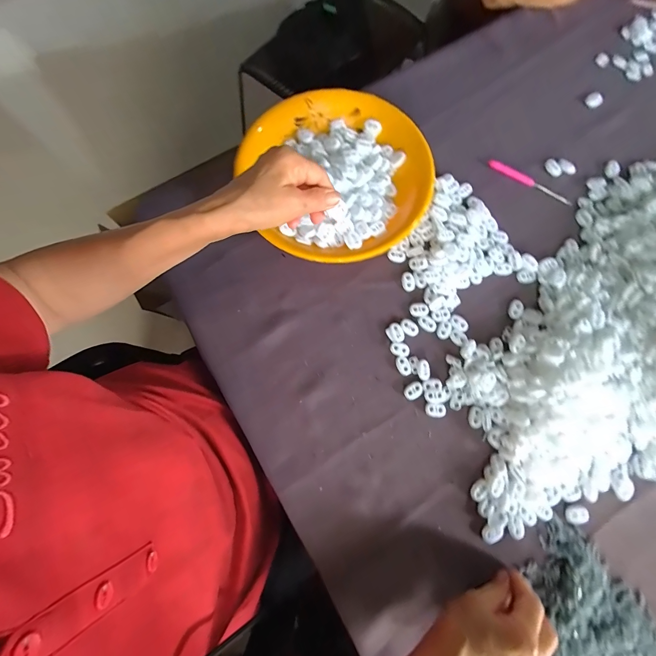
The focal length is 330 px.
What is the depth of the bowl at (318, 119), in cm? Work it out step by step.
Endpoints: (233, 176), (435, 176)
True span ≈ 26.1 cm
Apparent span = 435 - 233 = 202 px
Depth = focal length × true span / apparent span = 330 × 26.1 / 202 = 42.6 cm
